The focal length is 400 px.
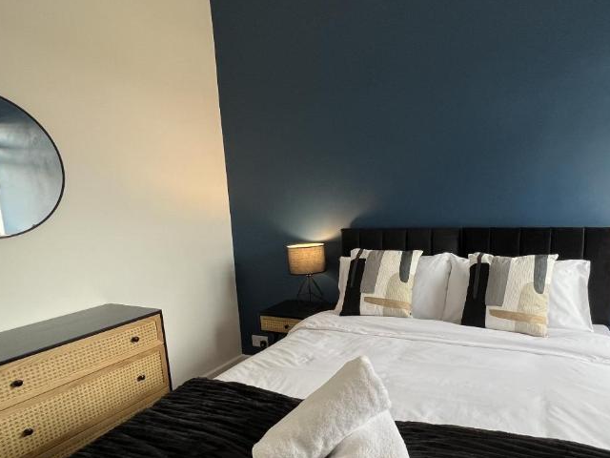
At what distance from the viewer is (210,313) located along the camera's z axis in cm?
323

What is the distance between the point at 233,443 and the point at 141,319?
126 cm

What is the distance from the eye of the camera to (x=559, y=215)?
214cm

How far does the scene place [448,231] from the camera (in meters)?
2.39

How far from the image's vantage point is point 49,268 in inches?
88.8

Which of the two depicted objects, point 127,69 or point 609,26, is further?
point 127,69

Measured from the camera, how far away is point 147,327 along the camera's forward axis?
226 cm

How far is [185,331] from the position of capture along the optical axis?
303cm

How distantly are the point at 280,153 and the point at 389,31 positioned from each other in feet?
3.62

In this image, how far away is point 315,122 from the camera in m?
2.93

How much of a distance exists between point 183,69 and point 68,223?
1381 mm

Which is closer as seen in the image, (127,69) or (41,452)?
(41,452)

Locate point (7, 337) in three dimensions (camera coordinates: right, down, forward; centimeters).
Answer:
(-134, 52, 199)

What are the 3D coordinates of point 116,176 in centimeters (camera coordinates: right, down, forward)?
(-110, -29, 263)

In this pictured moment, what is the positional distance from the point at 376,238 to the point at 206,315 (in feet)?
4.94

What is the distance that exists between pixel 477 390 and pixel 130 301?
219 cm

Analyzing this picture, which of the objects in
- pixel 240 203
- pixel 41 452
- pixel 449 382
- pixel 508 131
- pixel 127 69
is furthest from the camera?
pixel 240 203

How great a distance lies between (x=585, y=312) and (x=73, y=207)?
279 centimetres

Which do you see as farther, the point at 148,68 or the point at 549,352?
the point at 148,68

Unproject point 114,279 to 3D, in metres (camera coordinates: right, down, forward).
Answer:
(-1.13, 0.33, 2.58)

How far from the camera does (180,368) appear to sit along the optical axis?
2.96 meters

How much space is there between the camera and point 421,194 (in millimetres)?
2563

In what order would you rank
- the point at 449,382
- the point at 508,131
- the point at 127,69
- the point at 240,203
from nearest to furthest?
1. the point at 449,382
2. the point at 508,131
3. the point at 127,69
4. the point at 240,203
